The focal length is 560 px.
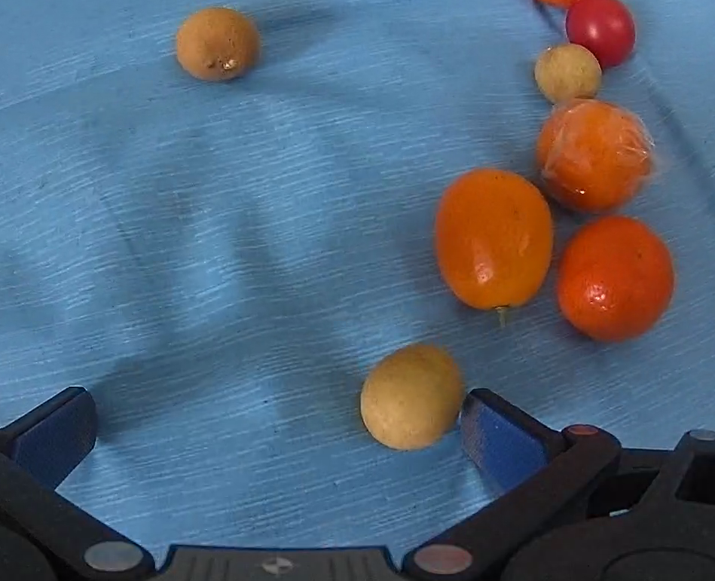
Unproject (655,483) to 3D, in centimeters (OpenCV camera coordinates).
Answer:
(4.8, 3.0, 7.6)

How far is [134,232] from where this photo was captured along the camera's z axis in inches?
6.14

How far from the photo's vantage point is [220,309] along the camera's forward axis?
15.1cm

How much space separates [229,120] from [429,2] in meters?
0.095

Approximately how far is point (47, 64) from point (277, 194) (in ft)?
0.347

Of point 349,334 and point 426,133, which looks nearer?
point 349,334

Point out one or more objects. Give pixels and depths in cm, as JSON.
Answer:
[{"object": "blue cloth", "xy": [72, 176], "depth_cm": 16.0}, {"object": "tan fruit", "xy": [411, 395], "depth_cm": 13.4}]

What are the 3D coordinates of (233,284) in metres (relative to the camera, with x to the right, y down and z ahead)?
(-0.035, -0.002, 0.154)

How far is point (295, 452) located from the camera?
14.1cm

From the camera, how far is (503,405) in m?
0.130

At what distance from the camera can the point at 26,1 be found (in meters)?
0.182

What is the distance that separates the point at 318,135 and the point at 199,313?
68 millimetres

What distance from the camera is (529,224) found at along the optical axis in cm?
14.6

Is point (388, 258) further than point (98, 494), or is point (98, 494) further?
point (388, 258)

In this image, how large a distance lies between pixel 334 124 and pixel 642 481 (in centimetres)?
13.7

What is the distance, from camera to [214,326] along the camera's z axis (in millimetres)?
149

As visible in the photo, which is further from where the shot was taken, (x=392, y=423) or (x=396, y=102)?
(x=396, y=102)

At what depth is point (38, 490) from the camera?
0.073 m
